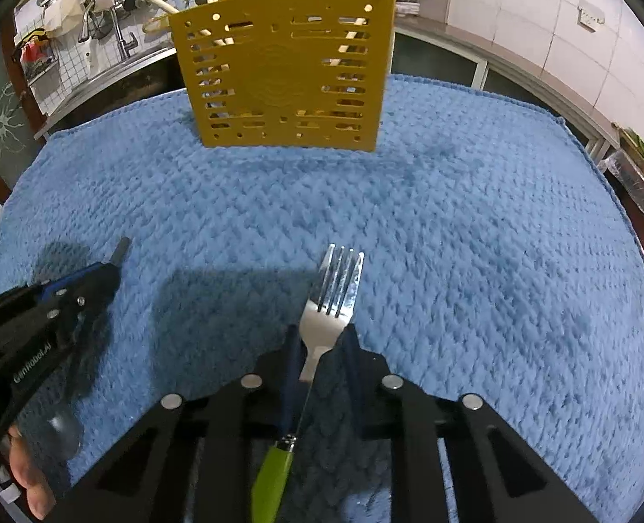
From where the camera sits, does the point at (138, 162) lie nearer than the point at (175, 222)?
No.
The point at (266, 321) is how far from the camera? (in centimeters) Number only.
12.8
What distance is the point at (305, 366) from the camera at? (in centimeters) Number only.
11.3
Which is at a greater distance from the camera, the point at (251, 80) or the point at (399, 51)?
point at (399, 51)
How far from the camera would you say the point at (324, 375) is? (in centimeters) Number only.
11.5
Could you tell me how far apart the point at (399, 51) and the point at (251, 80) really are? (in centimeters) Number only.
121.8
